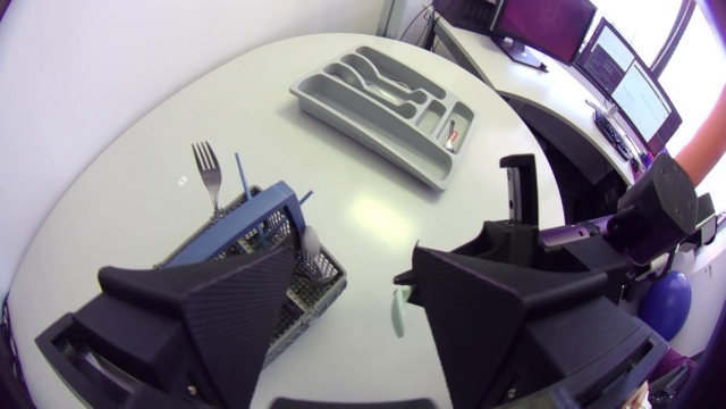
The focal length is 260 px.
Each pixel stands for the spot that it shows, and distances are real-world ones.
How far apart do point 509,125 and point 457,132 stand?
0.226 m

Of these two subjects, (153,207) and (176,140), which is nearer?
(153,207)

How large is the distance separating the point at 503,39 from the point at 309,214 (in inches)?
54.33

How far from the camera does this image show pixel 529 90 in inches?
31.81

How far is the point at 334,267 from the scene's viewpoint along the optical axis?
0.262m

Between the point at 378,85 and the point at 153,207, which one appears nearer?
the point at 153,207

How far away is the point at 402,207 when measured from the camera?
43.8 centimetres

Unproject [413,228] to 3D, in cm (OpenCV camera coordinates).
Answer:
(10.3, 7.3, 42.0)

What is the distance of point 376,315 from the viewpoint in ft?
1.108

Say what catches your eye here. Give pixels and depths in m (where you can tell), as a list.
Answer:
- basket (267, 232): 0.299 m
- fork (207, 170): 0.249 m
- spoon (399, 309)
- organizer (386, 97): 0.553 m

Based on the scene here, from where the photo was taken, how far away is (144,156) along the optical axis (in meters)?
0.409

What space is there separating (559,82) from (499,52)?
465 mm

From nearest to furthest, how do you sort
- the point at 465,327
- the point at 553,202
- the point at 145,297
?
1. the point at 145,297
2. the point at 465,327
3. the point at 553,202

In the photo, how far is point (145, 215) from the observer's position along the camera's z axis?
1.150 ft

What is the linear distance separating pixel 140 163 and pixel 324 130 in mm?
406

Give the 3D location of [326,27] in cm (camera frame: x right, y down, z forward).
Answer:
(-10.1, -60.7, 85.8)

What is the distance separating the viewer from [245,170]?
0.430 meters

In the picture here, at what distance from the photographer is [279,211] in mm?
290
